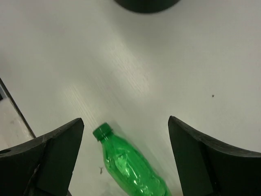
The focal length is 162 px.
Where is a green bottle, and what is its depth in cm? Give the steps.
Location: (130, 167)
Edge pixels: (113, 178), (142, 154)
Span in the image = sqrt((142 - 113)**2 + (178 - 154)**2) = 38 px
Physical span ~ 5.8 cm
Distance = focal length * physical span / span in the image = 162 * 5.8 / 38 = 24.7 cm
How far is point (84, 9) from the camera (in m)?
0.330
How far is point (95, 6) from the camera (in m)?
0.329
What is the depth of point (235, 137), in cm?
28.7
